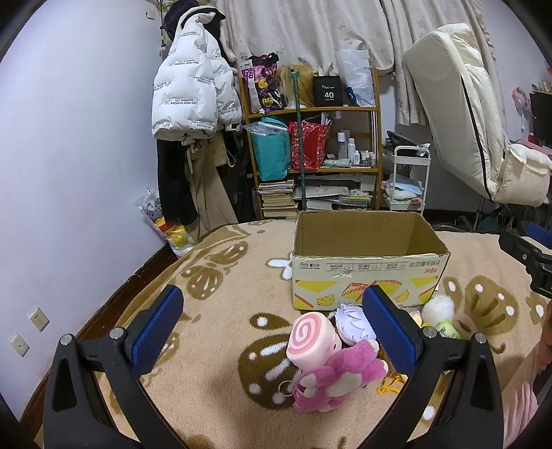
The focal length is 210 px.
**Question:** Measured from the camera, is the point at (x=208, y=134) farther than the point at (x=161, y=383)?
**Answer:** Yep.

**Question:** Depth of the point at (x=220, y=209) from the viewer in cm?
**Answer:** 117.8 centimetres.

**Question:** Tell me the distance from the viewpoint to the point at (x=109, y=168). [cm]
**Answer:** 83.5 centimetres.

